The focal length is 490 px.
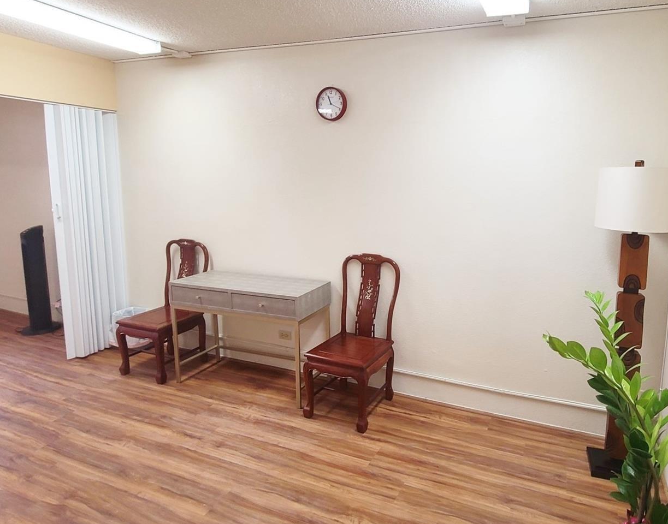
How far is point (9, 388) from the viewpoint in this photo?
386 cm

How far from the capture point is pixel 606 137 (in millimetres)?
2984

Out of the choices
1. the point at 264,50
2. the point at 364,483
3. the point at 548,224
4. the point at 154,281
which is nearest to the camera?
the point at 364,483

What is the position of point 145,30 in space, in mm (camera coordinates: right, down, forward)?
(-1300, -1585, 3466)

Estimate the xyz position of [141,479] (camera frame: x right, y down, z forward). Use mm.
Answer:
(-1077, 1217, 2691)

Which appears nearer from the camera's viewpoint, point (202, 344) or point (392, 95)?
point (392, 95)

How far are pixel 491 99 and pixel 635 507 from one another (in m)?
2.44

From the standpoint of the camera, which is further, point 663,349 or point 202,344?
point 202,344

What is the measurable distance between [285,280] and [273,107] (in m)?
1.36

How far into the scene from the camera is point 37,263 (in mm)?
5079

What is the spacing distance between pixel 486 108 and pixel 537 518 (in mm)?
2420

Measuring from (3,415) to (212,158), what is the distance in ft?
8.18

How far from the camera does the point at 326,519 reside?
237cm

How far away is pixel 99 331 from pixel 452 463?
3.49 m

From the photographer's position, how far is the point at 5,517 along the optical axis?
2.37 m

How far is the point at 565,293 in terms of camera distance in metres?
3.16

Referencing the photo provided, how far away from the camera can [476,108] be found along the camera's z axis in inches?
129

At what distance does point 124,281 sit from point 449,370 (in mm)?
3250

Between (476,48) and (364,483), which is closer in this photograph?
(364,483)

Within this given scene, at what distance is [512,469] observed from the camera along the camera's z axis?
2791mm

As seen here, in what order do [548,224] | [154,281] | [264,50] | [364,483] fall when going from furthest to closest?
[154,281] → [264,50] → [548,224] → [364,483]

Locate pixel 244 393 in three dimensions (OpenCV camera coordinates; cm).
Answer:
(-70, 103, 380)

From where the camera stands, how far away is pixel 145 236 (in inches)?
185
